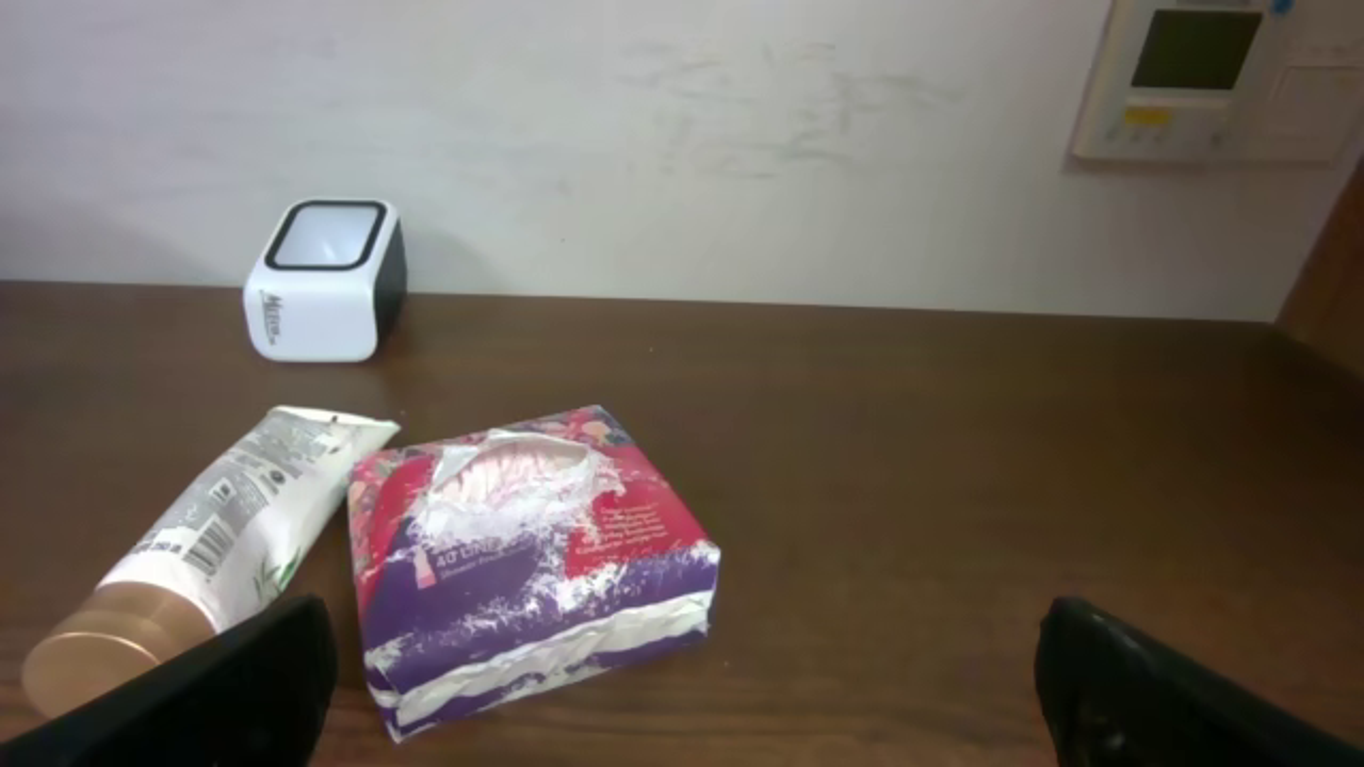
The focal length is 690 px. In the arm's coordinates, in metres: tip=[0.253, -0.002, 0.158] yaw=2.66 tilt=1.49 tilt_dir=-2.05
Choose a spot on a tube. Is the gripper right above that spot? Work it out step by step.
Tube: at (209, 565)
Going straight down, the gripper lands: below the picture
Offset right in the picture: about -0.175 m
Offset up in the picture: about 0.126 m
Picture right, in the arm's axes = (cos(yaw), sin(yaw)) = (cos(2.66), sin(2.66)) = (-0.886, 0.463)
Picture up, in the arm's axes = (-sin(yaw), cos(yaw)) = (-0.463, -0.886)
Move = offset right * picture right + offset up * picture up = -0.175 * (-0.886, 0.463) + 0.126 * (-0.463, -0.886) = (0.097, -0.193) m
Goal = tip + move = (0.253, -0.002) + (0.097, -0.193) = (0.350, -0.195) m
Distance to move = sqrt(0.097^2 + (-0.193)^2) = 0.216 m
Lined up (within 0.02 m)? 0.216 >= 0.02, so no
